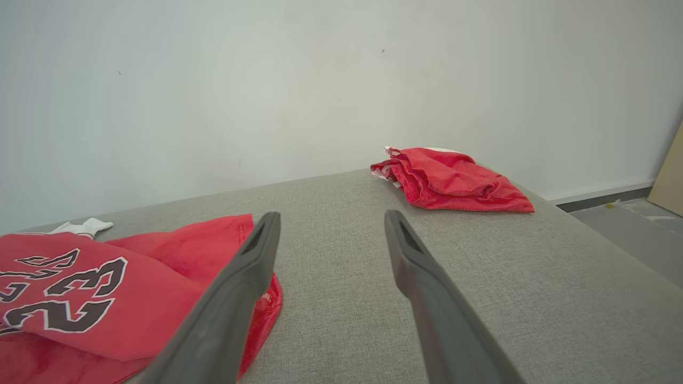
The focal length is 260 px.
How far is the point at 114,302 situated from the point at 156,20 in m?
0.546

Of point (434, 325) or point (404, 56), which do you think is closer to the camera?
point (434, 325)

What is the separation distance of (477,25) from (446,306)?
69.5 centimetres

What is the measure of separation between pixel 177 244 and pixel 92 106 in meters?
0.506

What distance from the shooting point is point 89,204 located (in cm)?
64.1

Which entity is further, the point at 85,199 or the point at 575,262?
the point at 85,199

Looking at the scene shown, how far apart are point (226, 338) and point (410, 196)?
11.21 inches

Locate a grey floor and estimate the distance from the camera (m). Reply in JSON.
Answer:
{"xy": [629, 224], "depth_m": 0.764}

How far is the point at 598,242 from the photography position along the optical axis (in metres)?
0.266

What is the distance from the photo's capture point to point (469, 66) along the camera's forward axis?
1.967ft

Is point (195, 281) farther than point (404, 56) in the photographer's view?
No

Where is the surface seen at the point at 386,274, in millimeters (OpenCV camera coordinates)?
(44, 80, 249)

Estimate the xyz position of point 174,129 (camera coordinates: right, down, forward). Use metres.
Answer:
(-0.375, -0.140, 0.589)

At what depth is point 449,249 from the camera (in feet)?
0.887

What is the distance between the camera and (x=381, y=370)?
7.08 inches

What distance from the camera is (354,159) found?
66.6 cm

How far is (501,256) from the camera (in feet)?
0.844

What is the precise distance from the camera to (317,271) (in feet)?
0.861
